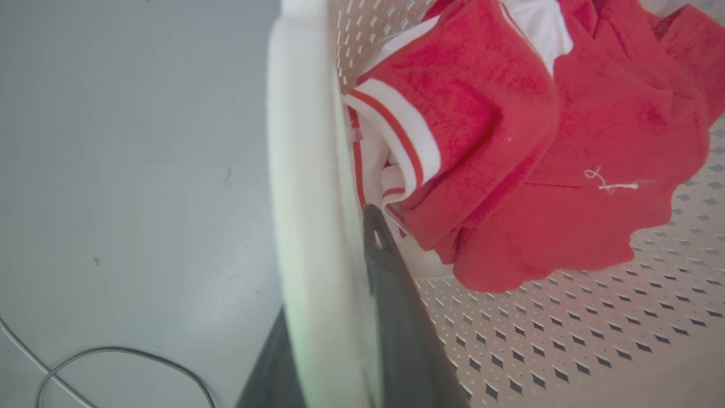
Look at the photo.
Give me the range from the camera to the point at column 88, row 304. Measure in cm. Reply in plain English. Measured from the camera, the point at column 88, row 304 is 42 cm away.
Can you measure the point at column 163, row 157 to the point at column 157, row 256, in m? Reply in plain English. In the real scene, the point at column 163, row 157 and the point at column 157, row 256 are separated by 0.15 m, point to point.
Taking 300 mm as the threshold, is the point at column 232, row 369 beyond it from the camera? Yes
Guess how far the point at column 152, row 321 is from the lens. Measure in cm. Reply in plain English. The camera is separated from the point at column 152, row 321 by 42 cm.
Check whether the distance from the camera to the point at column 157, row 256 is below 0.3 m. No
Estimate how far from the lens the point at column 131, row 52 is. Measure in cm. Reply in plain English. Seen from the camera, the point at column 131, row 52 lies at a depth of 38 cm.
